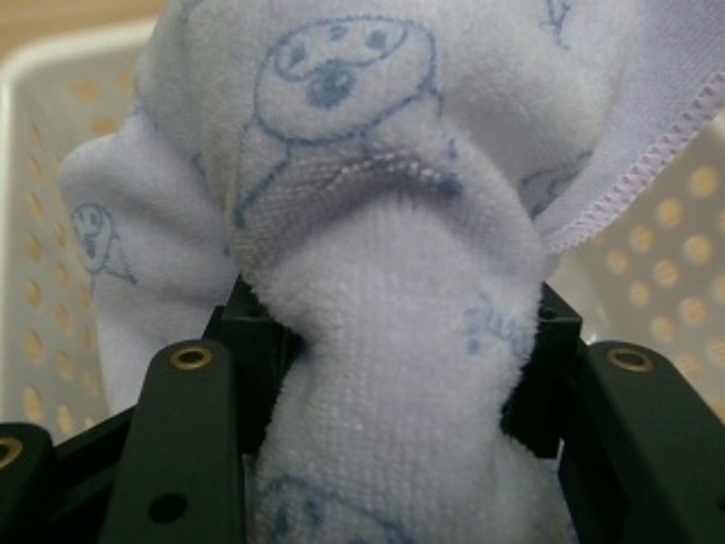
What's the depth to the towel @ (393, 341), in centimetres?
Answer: It's roughly 6.3 cm from the lens.
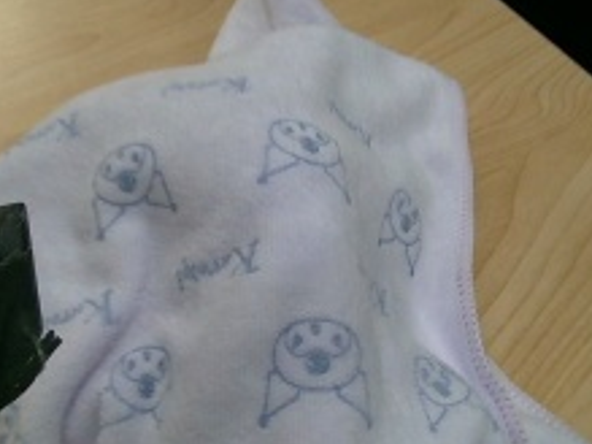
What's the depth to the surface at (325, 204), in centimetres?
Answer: It's roughly 15.7 cm from the lens.
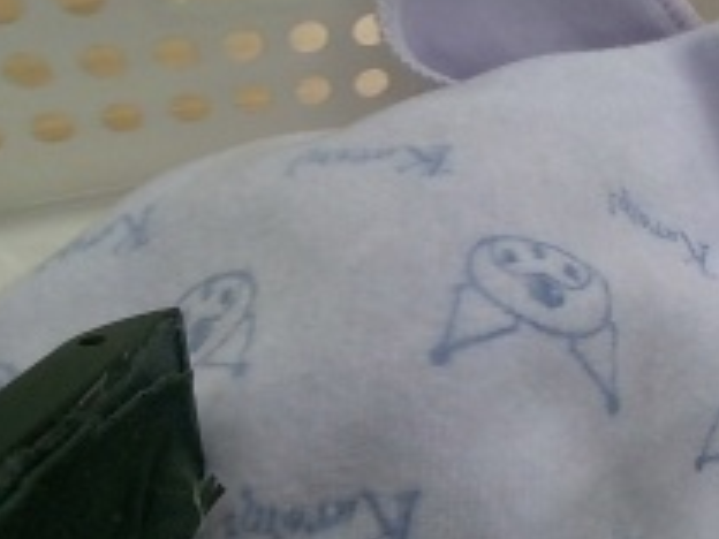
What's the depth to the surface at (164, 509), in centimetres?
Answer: It's roughly 8.2 cm from the lens.
